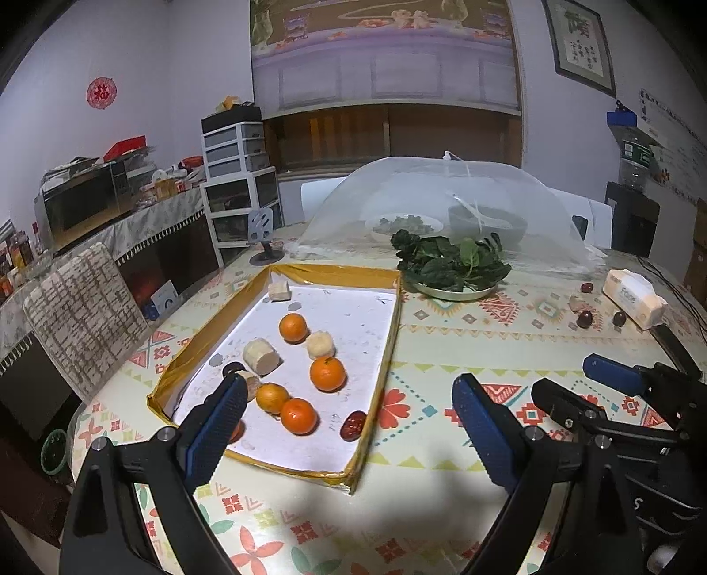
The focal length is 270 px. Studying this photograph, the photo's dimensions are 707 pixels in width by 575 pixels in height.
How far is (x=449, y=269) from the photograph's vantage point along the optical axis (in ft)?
1.288

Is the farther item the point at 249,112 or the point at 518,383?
the point at 249,112

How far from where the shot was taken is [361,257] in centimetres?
55.2

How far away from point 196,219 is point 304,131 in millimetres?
873

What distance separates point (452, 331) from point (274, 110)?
1612 millimetres

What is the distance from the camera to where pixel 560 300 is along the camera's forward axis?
0.378m

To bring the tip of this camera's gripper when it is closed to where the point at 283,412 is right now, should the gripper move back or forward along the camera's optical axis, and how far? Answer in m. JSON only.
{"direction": "forward", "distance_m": 0.093}

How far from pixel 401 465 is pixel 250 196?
1462 millimetres

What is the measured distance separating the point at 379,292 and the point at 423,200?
11.84 inches

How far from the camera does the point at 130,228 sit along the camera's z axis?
36.80 inches

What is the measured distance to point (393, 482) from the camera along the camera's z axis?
0.186 m

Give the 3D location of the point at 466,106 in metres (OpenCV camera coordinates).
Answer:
(0.604, -1.012, 1.058)

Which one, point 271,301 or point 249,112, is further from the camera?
point 249,112

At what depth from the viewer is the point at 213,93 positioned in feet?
4.127

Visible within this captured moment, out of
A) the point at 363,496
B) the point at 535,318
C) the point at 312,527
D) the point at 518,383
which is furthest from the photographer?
the point at 535,318

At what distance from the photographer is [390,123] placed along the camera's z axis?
132.5cm

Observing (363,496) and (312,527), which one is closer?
(312,527)

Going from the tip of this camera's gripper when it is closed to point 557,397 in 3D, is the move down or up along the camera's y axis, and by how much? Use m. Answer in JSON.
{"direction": "down", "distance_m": 0.018}

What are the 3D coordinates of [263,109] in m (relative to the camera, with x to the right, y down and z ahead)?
(-0.528, -1.155, 1.289)

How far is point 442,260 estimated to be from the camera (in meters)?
0.392

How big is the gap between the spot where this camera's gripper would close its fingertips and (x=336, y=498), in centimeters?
13.4

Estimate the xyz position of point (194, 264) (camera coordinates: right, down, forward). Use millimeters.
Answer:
(-1049, -238, 1598)

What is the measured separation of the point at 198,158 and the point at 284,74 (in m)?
0.811

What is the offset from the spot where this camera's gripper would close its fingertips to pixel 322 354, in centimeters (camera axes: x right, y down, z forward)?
(-3.1, 2.5, 16.9)

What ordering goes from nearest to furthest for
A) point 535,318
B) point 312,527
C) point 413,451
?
1. point 312,527
2. point 413,451
3. point 535,318

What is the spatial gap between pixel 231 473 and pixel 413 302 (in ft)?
1.098

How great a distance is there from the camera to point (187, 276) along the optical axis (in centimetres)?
165.8
